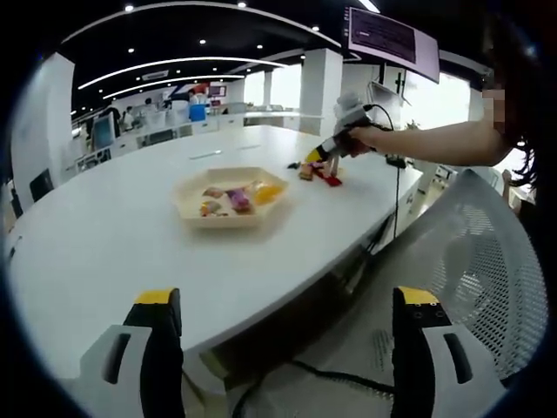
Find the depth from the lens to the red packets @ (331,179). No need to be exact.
around 43cm

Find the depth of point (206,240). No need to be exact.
around 24cm

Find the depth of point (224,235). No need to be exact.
around 25cm

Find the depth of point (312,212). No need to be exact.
around 32cm

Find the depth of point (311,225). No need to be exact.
around 29cm

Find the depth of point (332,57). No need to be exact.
around 326cm

